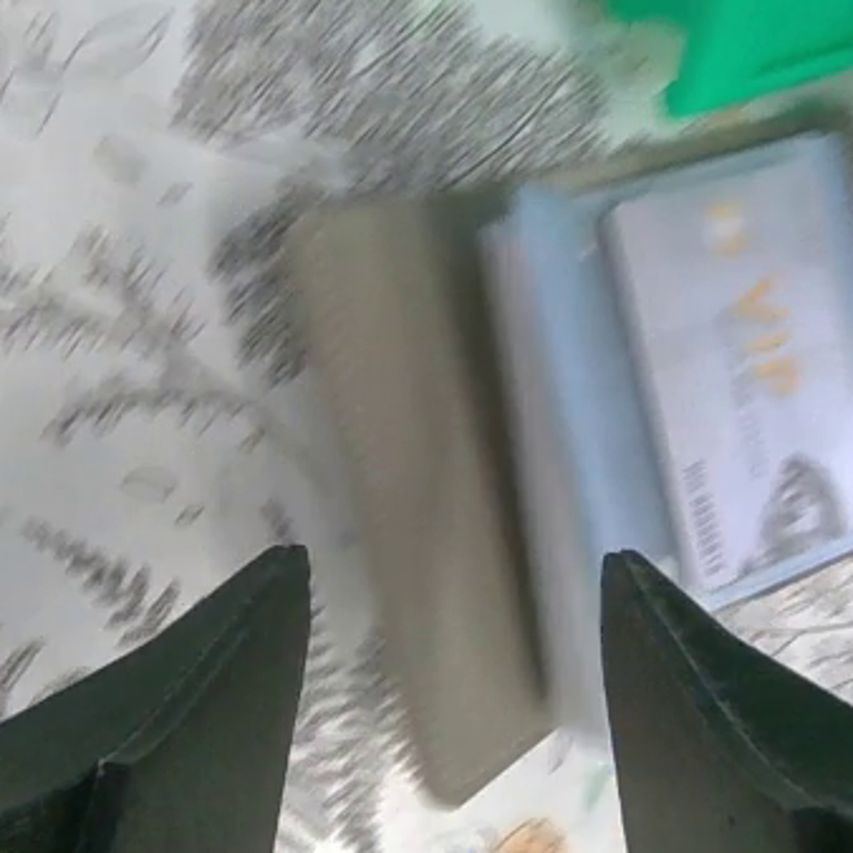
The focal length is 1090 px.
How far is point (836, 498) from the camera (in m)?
0.250
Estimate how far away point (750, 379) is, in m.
0.238
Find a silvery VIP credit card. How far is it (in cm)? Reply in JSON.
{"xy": [753, 311], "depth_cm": 23.8}
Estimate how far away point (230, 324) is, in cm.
20.5
